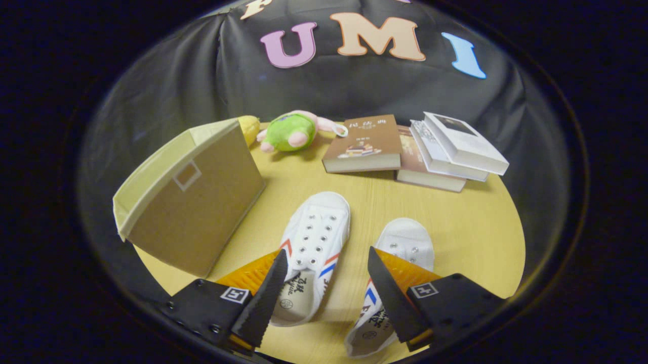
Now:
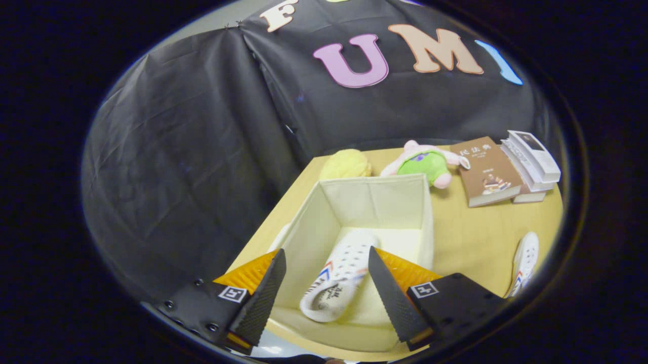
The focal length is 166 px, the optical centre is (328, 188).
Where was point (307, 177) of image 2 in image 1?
hidden
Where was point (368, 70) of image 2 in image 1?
[298, 52]
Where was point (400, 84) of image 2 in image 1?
[327, 66]
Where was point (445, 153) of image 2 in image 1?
[322, 120]
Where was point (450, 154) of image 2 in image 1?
[327, 122]
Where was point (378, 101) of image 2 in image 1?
[299, 80]
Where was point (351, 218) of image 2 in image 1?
hidden
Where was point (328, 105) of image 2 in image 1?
[257, 82]
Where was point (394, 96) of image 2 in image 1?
[314, 76]
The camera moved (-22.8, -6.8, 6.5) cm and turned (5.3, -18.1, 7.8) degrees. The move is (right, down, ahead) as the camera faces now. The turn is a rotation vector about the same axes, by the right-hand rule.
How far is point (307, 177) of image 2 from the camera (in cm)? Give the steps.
Match in image 1: hidden, so can't triangulate
Depth by eye ≈ 70.2 cm
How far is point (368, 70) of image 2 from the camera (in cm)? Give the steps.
Match in image 1: (298, 52)
Lens distortion: too large to triangulate
Depth by eye ≈ 52.3 cm
